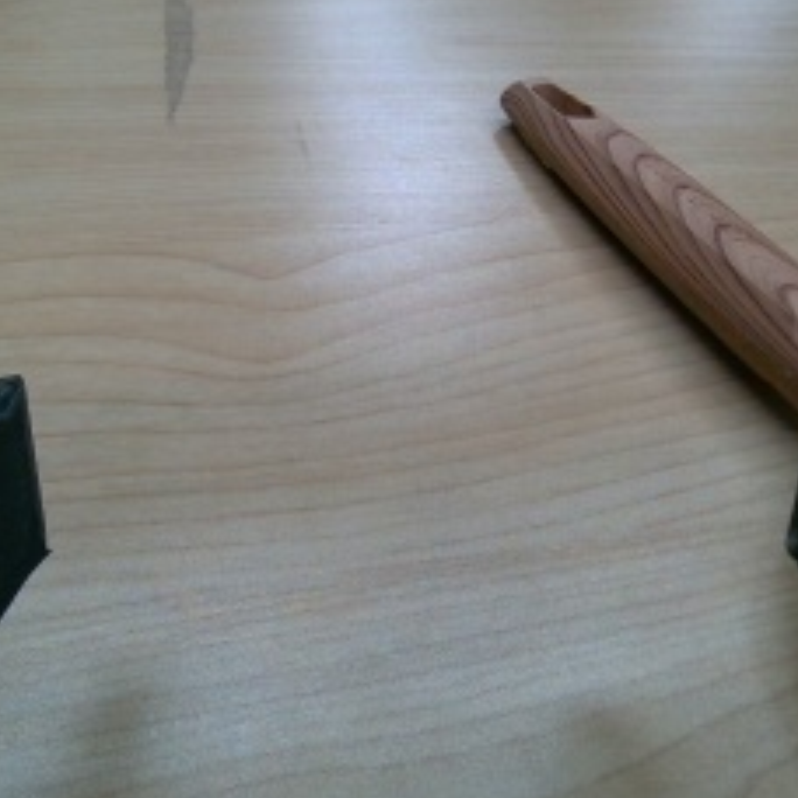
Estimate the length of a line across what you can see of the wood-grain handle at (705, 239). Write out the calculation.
Real size: about 1.9 cm
Opposite edges: (665, 283), (731, 211)
Size in pixels = sqrt((731 - 665)^2 + (283 - 211)^2) = 98 px
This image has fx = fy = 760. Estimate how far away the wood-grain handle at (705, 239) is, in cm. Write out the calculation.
Depth = focal length * real size / size in pixels = 760 * 1.9 / 98 = 14.7 cm
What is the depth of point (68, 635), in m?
0.12
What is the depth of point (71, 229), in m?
0.18
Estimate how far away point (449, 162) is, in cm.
19.9
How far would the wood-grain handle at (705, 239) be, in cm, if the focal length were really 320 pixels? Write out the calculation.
Depth = focal length * real size / size in pixels = 320 * 1.9 / 98 = 6.2 cm
